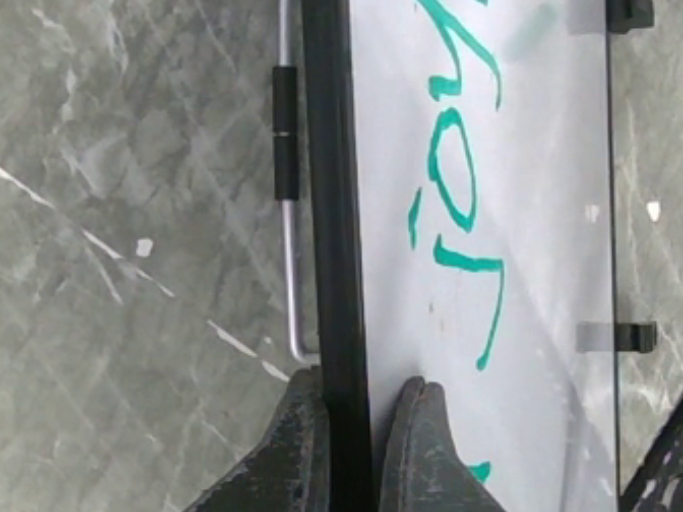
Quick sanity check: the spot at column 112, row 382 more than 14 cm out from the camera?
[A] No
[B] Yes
[B] Yes
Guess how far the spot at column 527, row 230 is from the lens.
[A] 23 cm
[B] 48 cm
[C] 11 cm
[A] 23 cm
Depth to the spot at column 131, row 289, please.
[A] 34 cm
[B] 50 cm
[A] 34 cm
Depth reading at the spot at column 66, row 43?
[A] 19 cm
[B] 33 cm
[B] 33 cm
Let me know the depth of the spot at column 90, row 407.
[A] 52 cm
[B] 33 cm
[B] 33 cm
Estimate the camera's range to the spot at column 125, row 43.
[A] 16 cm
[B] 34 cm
[B] 34 cm
